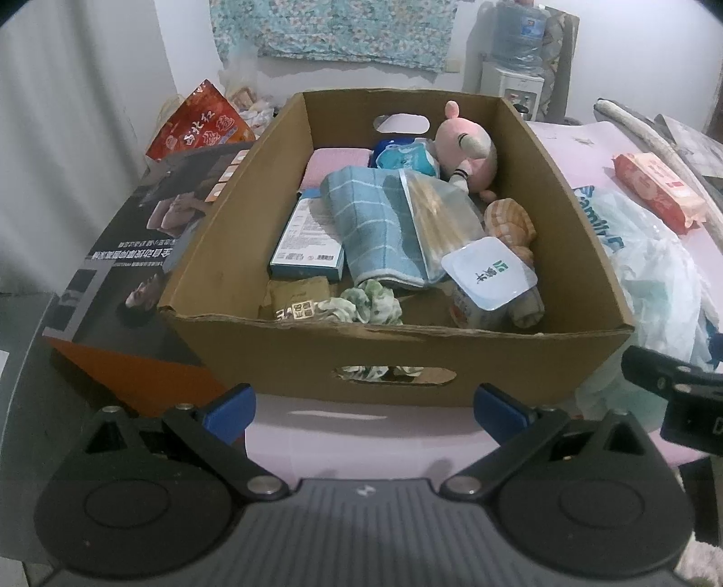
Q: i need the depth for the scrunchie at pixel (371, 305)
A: About 26.0cm.
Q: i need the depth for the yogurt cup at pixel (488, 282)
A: Its depth is about 24.3cm.
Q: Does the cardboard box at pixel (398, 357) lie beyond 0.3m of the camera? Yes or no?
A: no
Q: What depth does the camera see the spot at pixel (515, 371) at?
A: The spot at pixel (515, 371) sits about 19.8cm away.
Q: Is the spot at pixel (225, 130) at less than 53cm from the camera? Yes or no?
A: no
